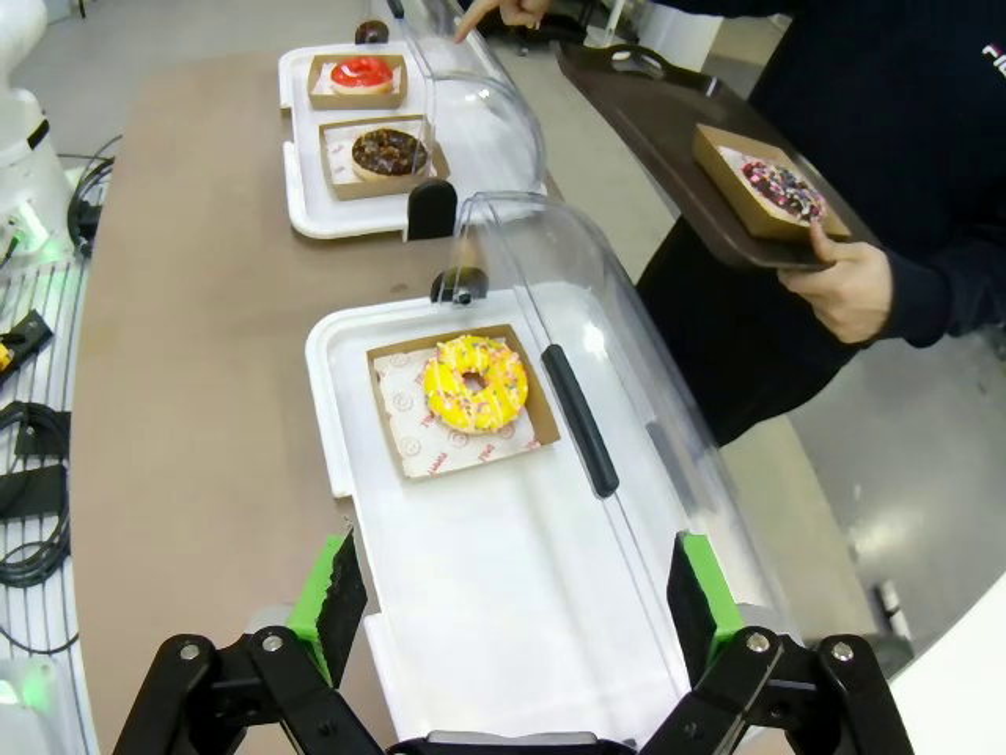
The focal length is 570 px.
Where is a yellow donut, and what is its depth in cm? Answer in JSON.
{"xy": [466, 409], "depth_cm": 49.1}
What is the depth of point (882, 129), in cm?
43.9
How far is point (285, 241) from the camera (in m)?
0.588
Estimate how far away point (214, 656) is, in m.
0.091
